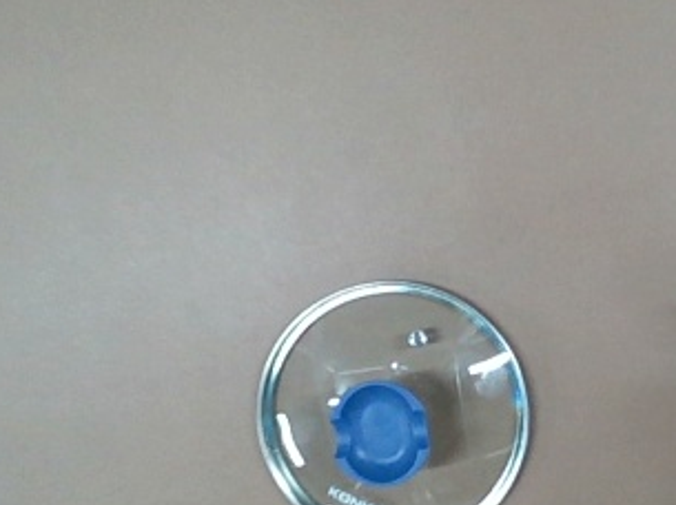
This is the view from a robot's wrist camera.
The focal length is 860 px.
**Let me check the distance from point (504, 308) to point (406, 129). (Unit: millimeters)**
127

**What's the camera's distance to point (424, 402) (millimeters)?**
540

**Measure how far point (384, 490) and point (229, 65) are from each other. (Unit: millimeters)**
286

